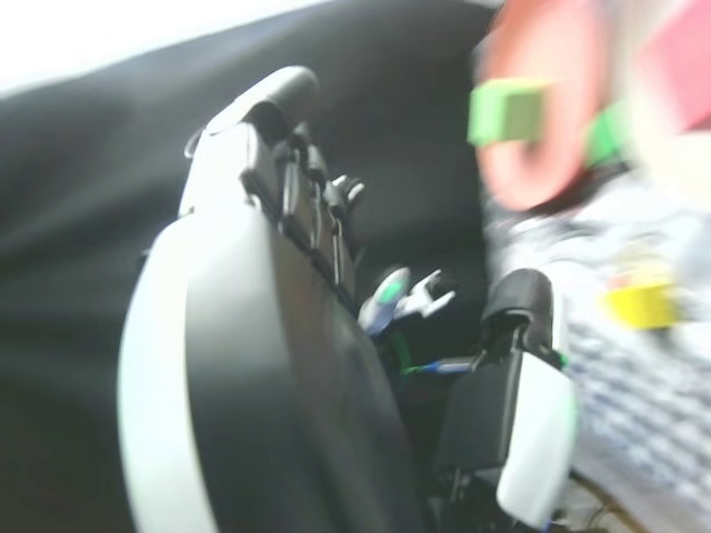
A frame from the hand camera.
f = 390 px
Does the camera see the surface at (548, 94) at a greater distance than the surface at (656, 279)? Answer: yes
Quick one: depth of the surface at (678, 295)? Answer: approximately 0.236 m
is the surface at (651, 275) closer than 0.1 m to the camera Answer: no
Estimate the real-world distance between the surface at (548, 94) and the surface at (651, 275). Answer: approximately 0.183 m
